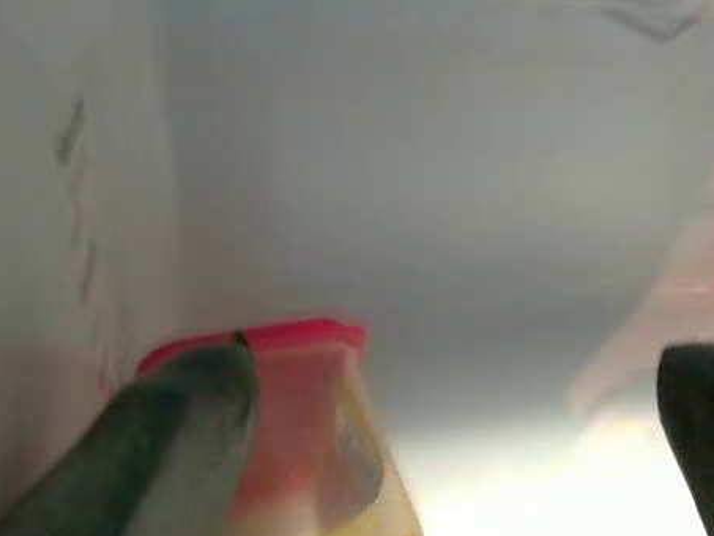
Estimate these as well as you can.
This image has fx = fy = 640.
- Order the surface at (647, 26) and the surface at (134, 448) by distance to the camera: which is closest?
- Looks like the surface at (134, 448).
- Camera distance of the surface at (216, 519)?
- Maybe 76 millimeters.
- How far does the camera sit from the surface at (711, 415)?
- 80 millimeters.
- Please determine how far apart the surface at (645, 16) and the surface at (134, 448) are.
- Close to 277 millimeters.
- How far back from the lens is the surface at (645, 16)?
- I'd estimate 266 millimeters.
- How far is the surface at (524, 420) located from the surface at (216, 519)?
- Approximately 229 millimeters.
